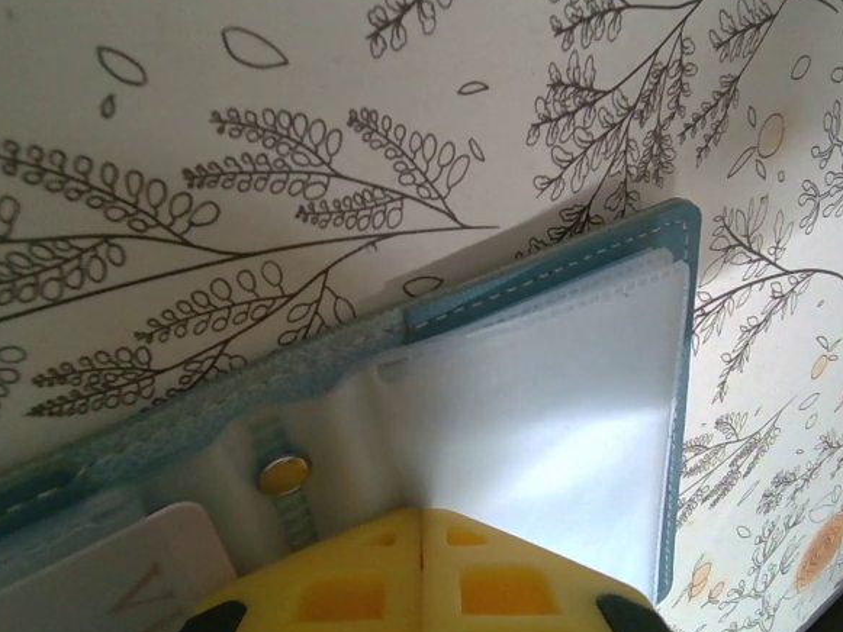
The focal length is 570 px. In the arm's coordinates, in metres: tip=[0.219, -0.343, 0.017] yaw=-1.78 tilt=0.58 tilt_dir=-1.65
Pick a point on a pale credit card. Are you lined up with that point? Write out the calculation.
Pale credit card: at (93, 580)
Where the gripper would land: (408, 522)
Offset right in the picture ≈ -0.046 m
Offset up in the picture ≈ 0.016 m, ignoring height (the point only appears below the landing spot because of the viewpoint)
Picture right, in the arm's axes = (cos(yaw), sin(yaw)) = (cos(-1.78), sin(-1.78)) = (-0.208, -0.978)
Picture up, in the arm's axes = (-sin(yaw), cos(yaw)) = (0.978, -0.208)
Move = offset right * picture right + offset up * picture up = -0.046 * (-0.208, -0.978) + 0.016 * (0.978, -0.208) = (0.025, 0.042) m
New position = tip + move = (0.219, -0.343) + (0.025, 0.042) = (0.244, -0.301) m
Length of the move = sqrt(0.025^2 + 0.042^2) = 0.049 m
Lined up (within 0.02 m)? 0.049 >= 0.02, so no
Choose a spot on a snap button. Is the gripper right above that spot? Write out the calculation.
Snap button: at (285, 477)
Where the gripper would land: (408, 522)
Offset right in the picture ≈ -0.022 m
Offset up in the picture ≈ 0.020 m
Picture right, in the arm's axes = (cos(yaw), sin(yaw)) = (cos(-1.78), sin(-1.78)) = (-0.208, -0.978)
Picture up, in the arm's axes = (-sin(yaw), cos(yaw)) = (0.978, -0.208)
Move = offset right * picture right + offset up * picture up = -0.022 * (-0.208, -0.978) + 0.020 * (0.978, -0.208) = (0.024, 0.017) m
New position = tip + move = (0.219, -0.343) + (0.024, 0.017) = (0.243, -0.326) m
Length of the move = sqrt(0.024^2 + 0.017^2) = 0.029 m
Lined up (within 0.02 m)? 0.029 >= 0.02, so no
